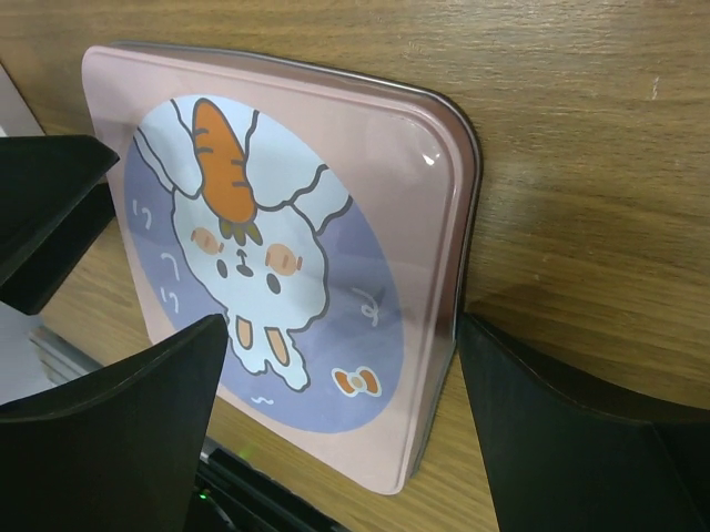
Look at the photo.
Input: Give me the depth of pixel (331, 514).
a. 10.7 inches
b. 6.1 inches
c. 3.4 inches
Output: a
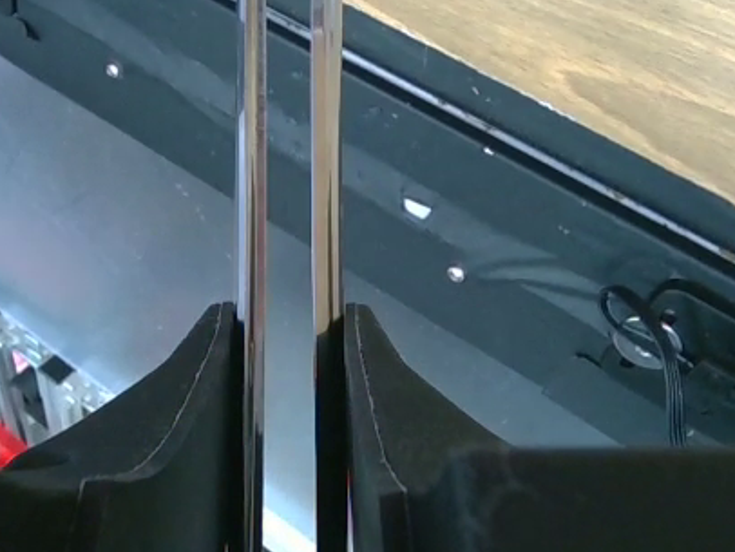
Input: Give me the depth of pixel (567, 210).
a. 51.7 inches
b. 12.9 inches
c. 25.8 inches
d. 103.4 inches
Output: b
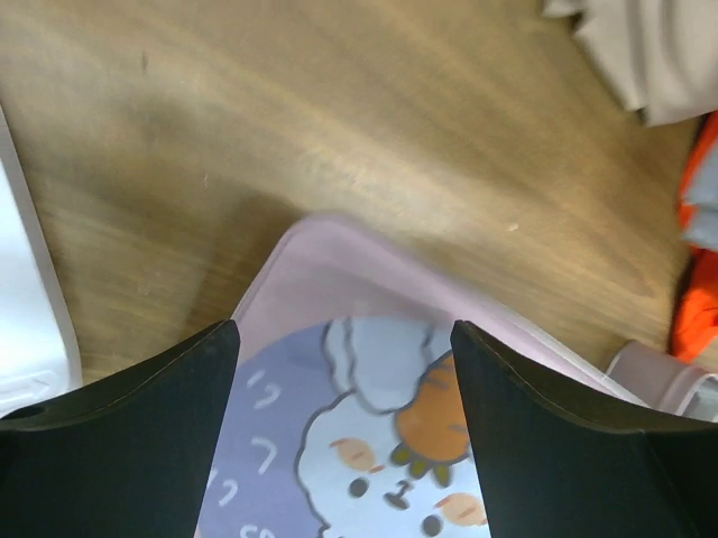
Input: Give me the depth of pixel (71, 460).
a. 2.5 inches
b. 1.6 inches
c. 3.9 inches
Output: a
